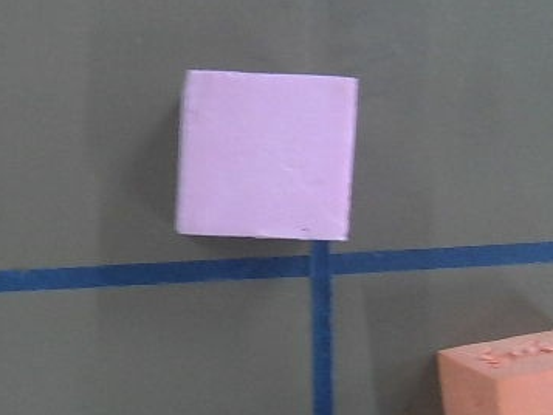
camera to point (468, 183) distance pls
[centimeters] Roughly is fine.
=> The camera is 34 centimeters from point (468, 183).
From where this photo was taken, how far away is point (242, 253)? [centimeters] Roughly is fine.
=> About 32 centimeters.
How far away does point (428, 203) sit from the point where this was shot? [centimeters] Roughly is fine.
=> 34 centimeters from the camera.
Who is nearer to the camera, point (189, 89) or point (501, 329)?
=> Point (189, 89) sits closer.
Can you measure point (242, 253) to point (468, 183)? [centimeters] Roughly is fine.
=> Just about 11 centimeters.
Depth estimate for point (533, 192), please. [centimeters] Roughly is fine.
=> Roughly 34 centimeters.
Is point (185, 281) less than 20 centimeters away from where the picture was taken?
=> No
